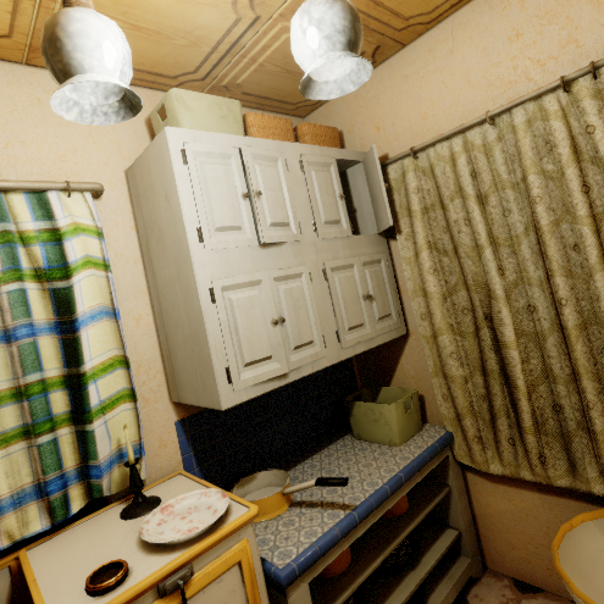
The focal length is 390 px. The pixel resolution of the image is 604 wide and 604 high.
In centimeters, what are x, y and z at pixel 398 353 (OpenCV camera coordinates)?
(60, 31, 249)

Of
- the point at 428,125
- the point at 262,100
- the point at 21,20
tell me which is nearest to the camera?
the point at 21,20

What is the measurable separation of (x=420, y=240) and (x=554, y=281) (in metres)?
0.65

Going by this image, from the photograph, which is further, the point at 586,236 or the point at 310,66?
the point at 586,236

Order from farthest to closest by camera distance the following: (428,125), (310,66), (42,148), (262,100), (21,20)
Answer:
(262,100), (428,125), (42,148), (21,20), (310,66)

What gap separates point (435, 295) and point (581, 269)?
65 centimetres

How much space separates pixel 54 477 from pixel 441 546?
74.5 inches

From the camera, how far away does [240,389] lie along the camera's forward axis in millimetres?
1559

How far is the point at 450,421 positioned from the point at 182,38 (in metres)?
2.31

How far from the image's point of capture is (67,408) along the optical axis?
1.52 m

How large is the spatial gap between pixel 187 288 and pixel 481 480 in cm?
191

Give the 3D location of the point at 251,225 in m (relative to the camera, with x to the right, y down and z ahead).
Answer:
(-0.22, -0.34, 1.68)

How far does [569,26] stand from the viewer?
158 cm

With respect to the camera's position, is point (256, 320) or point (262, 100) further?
point (262, 100)

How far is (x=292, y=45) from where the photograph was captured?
40.0 inches

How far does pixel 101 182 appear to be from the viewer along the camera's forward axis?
1.73m

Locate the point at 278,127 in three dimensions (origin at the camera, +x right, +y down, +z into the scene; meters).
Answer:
(-0.13, -0.93, 2.01)

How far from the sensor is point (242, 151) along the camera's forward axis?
1661mm

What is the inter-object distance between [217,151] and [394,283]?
4.22 ft

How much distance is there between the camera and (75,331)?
1.51m

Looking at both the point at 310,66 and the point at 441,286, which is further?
the point at 441,286

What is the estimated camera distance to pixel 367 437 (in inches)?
90.6

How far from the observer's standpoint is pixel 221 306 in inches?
60.2
